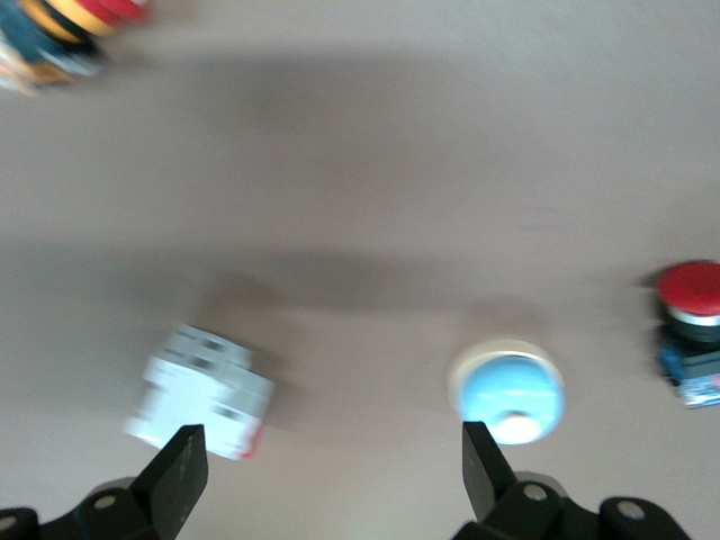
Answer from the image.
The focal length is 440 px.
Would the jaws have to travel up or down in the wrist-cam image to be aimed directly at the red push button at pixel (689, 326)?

up

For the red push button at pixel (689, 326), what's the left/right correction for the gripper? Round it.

18 cm right

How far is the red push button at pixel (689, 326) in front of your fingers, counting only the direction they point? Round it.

6 cm

